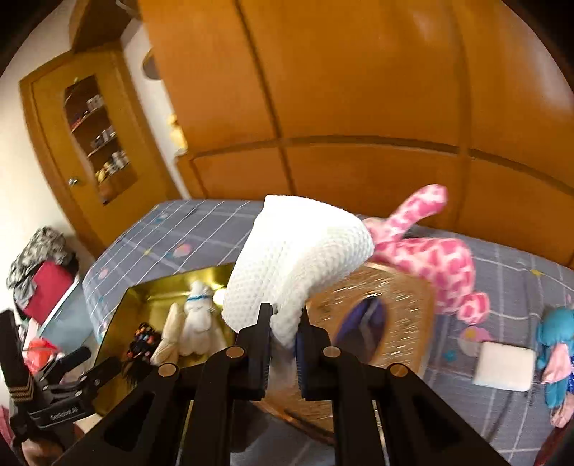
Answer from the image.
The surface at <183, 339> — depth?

About 28.4 cm from the camera.

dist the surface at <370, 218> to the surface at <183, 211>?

My estimate is 63.5 cm.

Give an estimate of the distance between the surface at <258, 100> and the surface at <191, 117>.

Looks like 27.4 cm.

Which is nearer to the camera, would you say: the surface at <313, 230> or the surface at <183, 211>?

The surface at <313, 230> is nearer the lens.

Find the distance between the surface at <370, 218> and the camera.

Depth: 31.8 cm.

